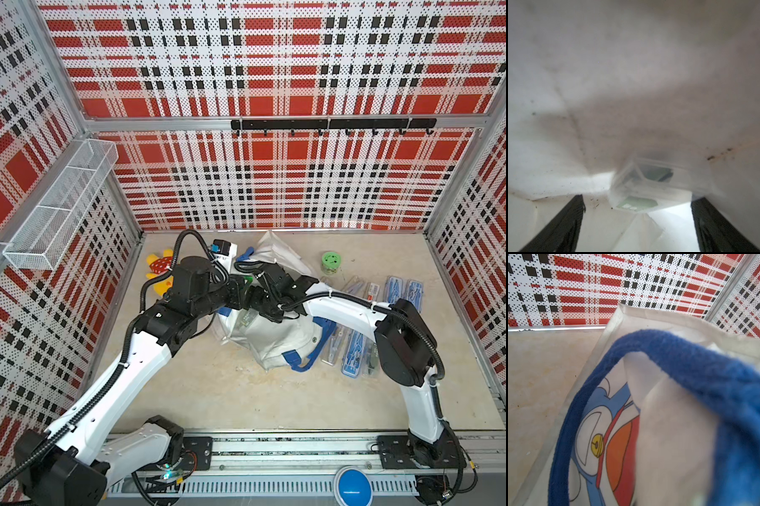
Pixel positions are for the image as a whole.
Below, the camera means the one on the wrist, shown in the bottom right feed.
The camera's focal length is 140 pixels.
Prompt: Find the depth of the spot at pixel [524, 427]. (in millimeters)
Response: About 350 mm.

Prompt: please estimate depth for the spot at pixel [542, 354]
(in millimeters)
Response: About 456 mm.

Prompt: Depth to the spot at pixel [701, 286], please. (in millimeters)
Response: About 607 mm.

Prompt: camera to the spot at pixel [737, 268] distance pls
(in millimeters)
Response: About 579 mm.

